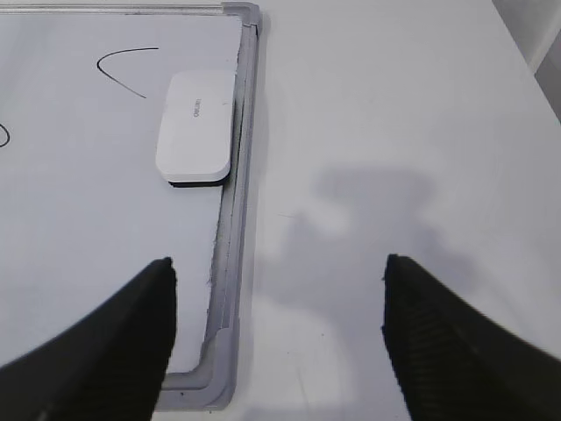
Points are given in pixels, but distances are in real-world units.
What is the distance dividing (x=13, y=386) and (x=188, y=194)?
30.8 centimetres

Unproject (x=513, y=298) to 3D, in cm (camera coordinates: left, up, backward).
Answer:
(-17.0, -7.7, -31.9)

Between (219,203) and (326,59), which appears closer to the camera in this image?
(219,203)

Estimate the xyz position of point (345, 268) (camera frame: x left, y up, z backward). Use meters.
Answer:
(-0.049, -0.058, -0.333)

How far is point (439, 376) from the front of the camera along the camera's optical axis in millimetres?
86

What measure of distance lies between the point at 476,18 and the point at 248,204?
1.246 ft

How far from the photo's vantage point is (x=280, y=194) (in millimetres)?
376

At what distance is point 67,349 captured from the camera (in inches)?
2.97

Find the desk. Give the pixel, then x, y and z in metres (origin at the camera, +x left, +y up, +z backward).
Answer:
(367,219), at (-0.071, -0.021, -0.360)

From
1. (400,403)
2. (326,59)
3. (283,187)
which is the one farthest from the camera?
(326,59)

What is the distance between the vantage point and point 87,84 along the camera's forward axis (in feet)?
1.48

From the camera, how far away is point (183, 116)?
37.6 centimetres

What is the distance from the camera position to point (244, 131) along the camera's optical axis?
0.41 metres

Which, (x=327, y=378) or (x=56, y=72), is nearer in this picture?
(x=327, y=378)

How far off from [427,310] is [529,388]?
0.03 meters

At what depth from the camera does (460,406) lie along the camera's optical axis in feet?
0.25

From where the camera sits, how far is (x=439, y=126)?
422 millimetres

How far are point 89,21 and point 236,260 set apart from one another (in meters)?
0.37
